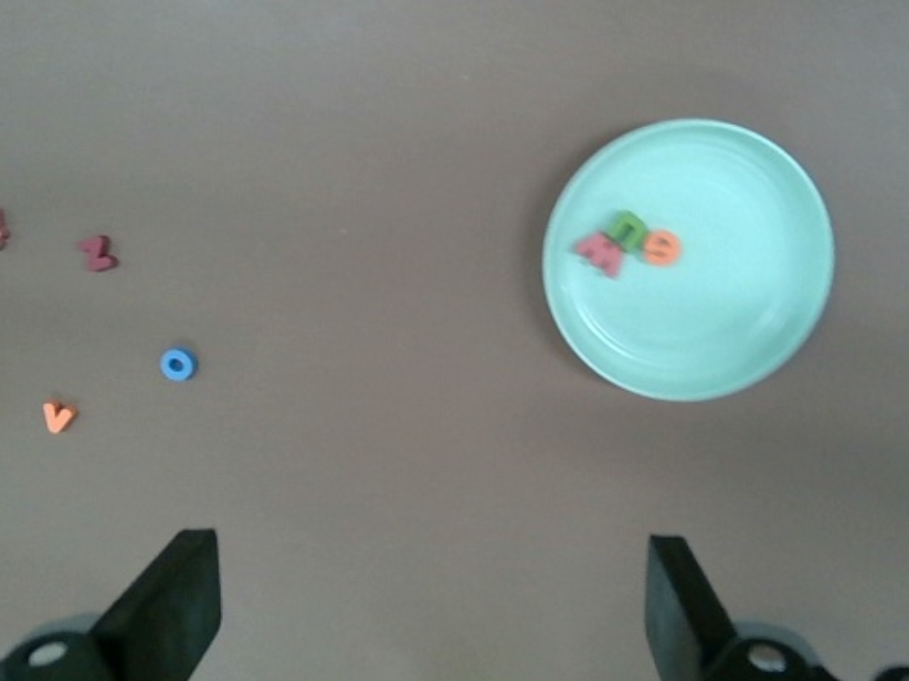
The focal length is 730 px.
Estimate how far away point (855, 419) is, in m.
0.554
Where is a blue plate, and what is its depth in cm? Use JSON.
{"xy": [694, 329], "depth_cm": 53.9}
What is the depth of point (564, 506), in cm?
58.4
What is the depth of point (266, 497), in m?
0.597
